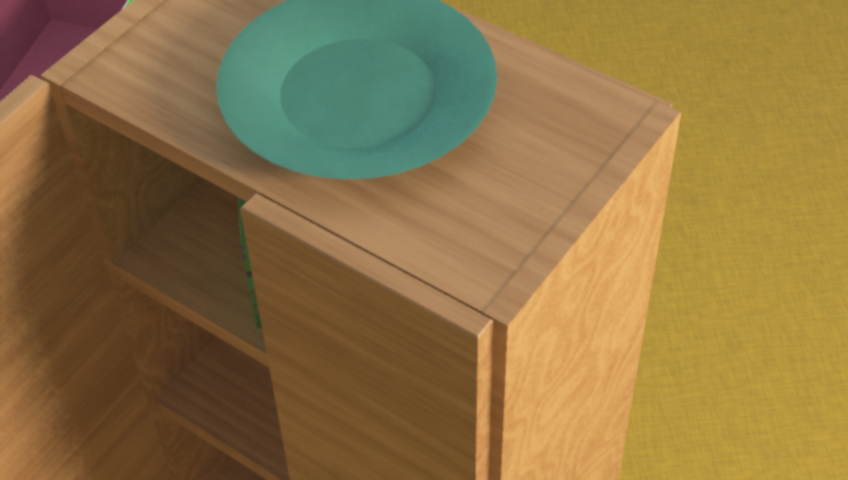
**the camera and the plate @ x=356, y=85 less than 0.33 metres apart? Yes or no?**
No.

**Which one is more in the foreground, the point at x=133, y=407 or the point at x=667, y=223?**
the point at x=133, y=407

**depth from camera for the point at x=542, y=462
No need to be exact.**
That's 0.89 metres.

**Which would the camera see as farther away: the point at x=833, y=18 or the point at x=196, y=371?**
The point at x=833, y=18 is more distant.

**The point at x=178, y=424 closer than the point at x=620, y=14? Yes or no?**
Yes.

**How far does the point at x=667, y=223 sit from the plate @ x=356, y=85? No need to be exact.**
About 0.91 metres apart.

